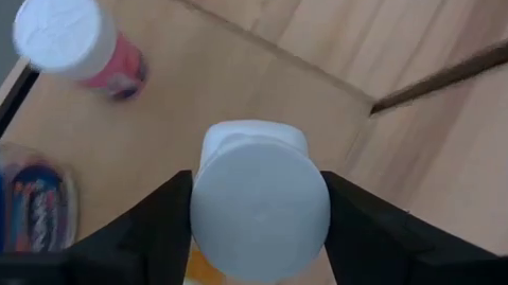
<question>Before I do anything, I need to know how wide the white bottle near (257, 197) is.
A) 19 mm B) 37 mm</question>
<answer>B</answer>
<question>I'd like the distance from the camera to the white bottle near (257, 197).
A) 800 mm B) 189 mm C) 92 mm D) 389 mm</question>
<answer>C</answer>
